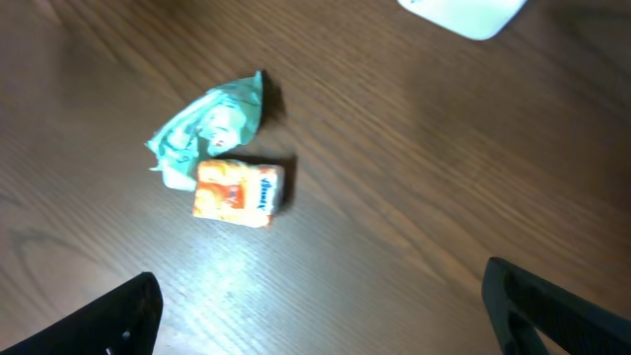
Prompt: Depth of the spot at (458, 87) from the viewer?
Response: 27.6 cm

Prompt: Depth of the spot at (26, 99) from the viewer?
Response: 32.8 cm

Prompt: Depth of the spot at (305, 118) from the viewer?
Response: 29.3 cm

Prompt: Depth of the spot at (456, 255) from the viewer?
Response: 28.0 cm

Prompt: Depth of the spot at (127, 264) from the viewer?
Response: 32.0 cm

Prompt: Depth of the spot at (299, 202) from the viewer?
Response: 29.6 cm

